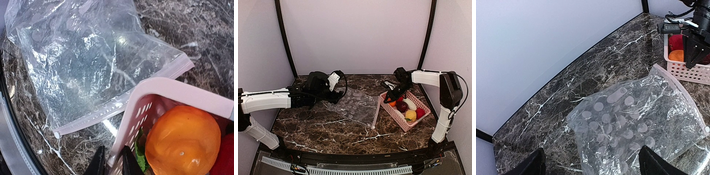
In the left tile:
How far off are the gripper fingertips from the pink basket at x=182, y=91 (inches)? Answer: 2.8
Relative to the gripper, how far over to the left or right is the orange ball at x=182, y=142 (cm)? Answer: right: 5.1
